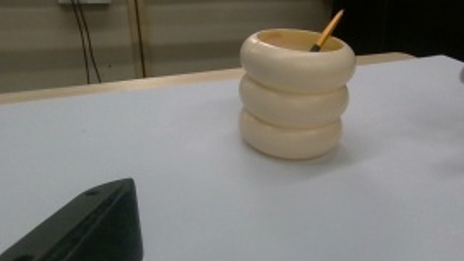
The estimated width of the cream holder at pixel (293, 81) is 0.097 m.
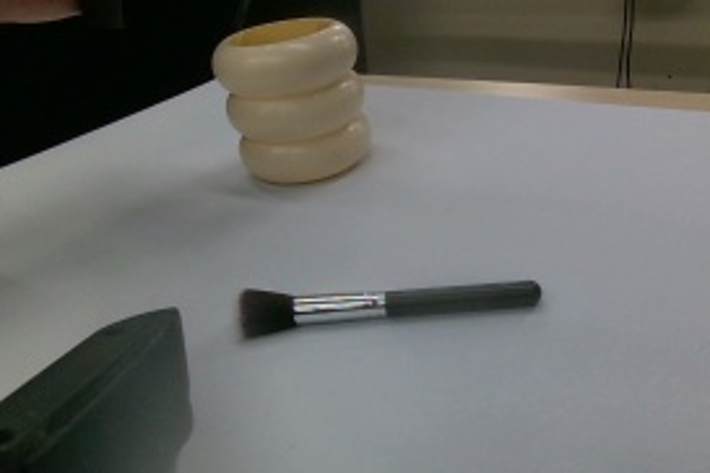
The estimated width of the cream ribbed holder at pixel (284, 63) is 0.095 m.
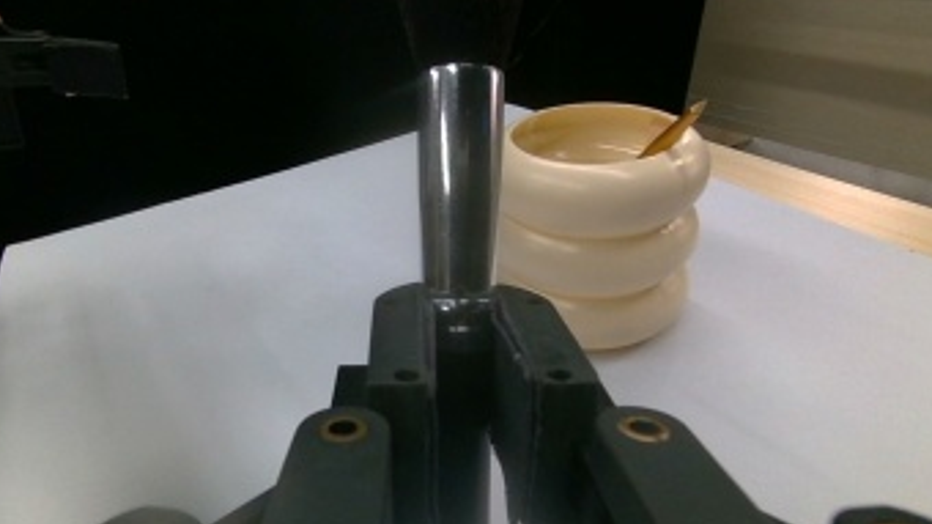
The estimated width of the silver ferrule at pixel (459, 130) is 0.011 m.
